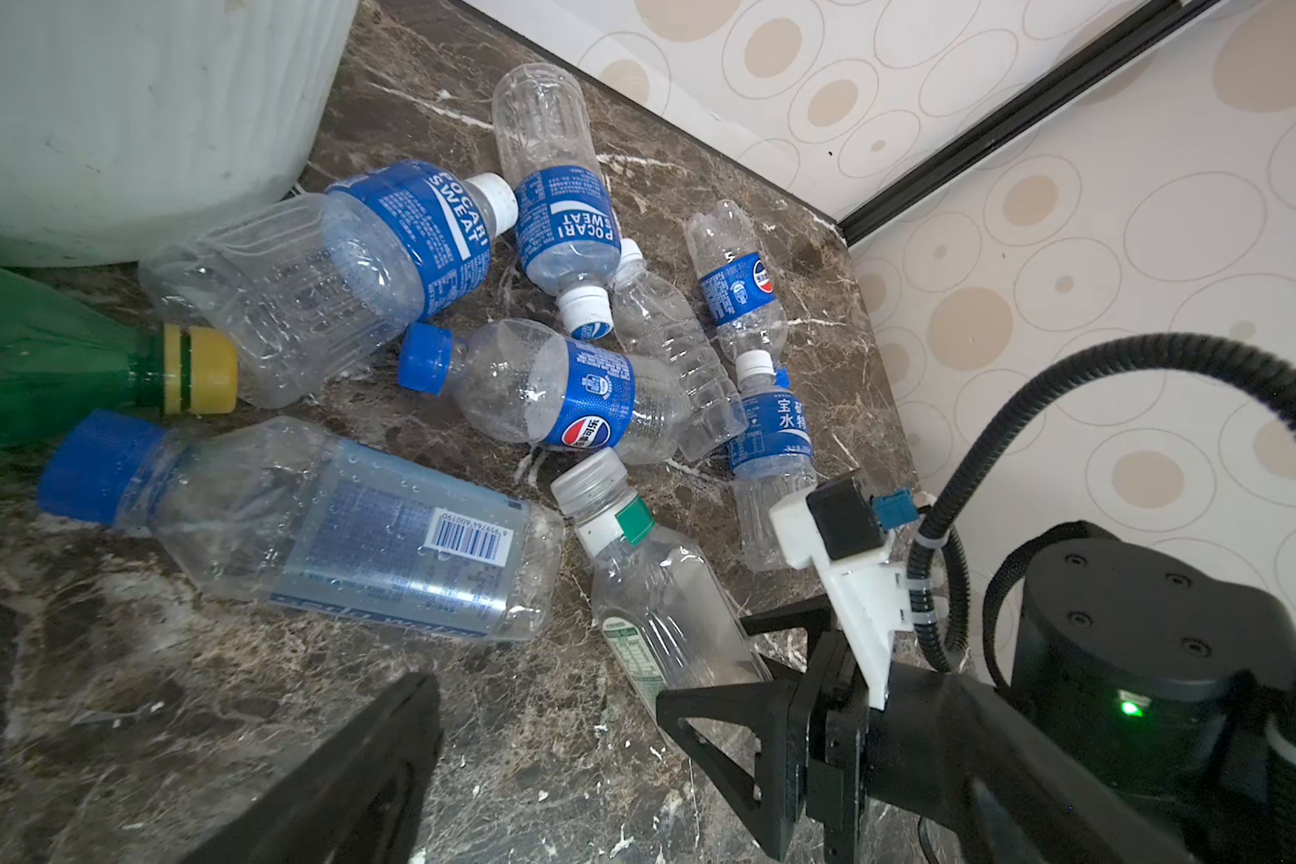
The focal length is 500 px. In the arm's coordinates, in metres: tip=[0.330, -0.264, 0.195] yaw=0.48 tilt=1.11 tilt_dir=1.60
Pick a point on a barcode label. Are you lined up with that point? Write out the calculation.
Barcode label: at (469, 538)
Spot straight below the gripper: (403, 702)
Error right in the picture ≈ -0.003 m
Error up in the picture ≈ 0.055 m
Picture right, in the arm's axes = (cos(yaw), sin(yaw)) = (cos(0.48), sin(0.48)) = (0.887, 0.462)
Picture up, in the arm's axes = (-sin(yaw), cos(yaw)) = (-0.462, 0.887)
Move = error right × picture right + error up × picture up = -0.003 × (0.887, 0.462) + 0.055 × (-0.462, 0.887) = (-0.028, 0.047) m
New position = tip + move = (0.330, -0.264) + (-0.028, 0.047) = (0.302, -0.217) m
Distance to move = √((-0.028)² + 0.047²) = 0.055 m
Lined up (within 0.02 m)? 0.055 ≥ 0.02, so no
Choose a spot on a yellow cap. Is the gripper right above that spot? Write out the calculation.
Yellow cap: at (214, 371)
Spot straight below the gripper: (403, 702)
Error right in the picture ≈ -0.096 m
Error up in the picture ≈ 0.100 m
Picture right, in the arm's axes = (cos(yaw), sin(yaw)) = (cos(0.48), sin(0.48)) = (0.887, 0.462)
Picture up, in the arm's axes = (-sin(yaw), cos(yaw)) = (-0.462, 0.887)
Move = error right × picture right + error up × picture up = -0.096 × (0.887, 0.462) + 0.100 × (-0.462, 0.887) = (-0.131, 0.044) m
New position = tip + move = (0.330, -0.264) + (-0.131, 0.044) = (0.199, -0.220) m
Distance to move = √((-0.131)² + 0.044²) = 0.138 m
Lined up (within 0.02 m)? 0.138 ≥ 0.02, so no
